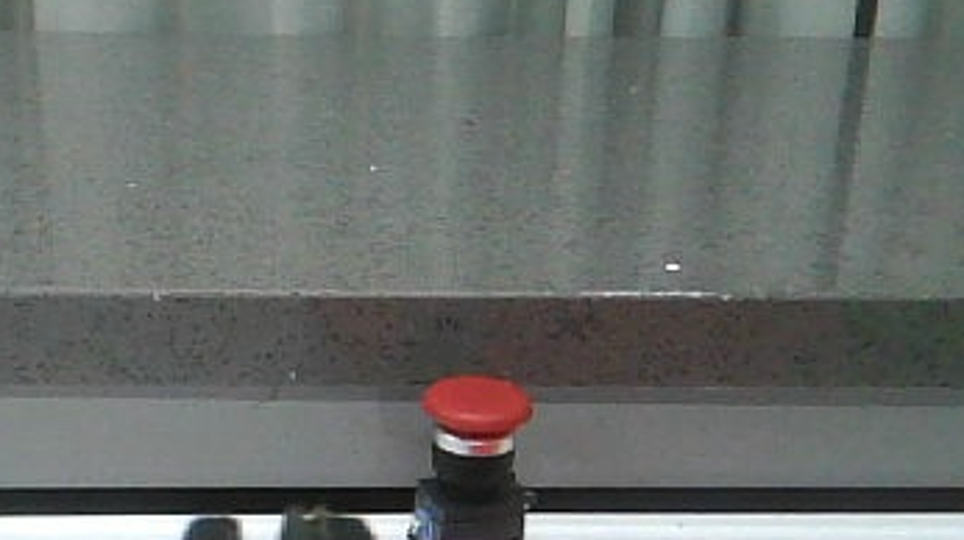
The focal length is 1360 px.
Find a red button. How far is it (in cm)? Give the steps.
Position in the image: (469, 405)
Edges: (424, 407), (530, 407)
Span in the image = 530 - 424 = 106 px
Physical span ~ 3.6 cm
Distance from the camera = focal length * physical span / span in the image = 1360 * 3.6 / 106 = 46.2 cm
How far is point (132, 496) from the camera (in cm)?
55.8
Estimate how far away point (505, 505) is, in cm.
47.7
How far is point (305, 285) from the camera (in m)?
0.524
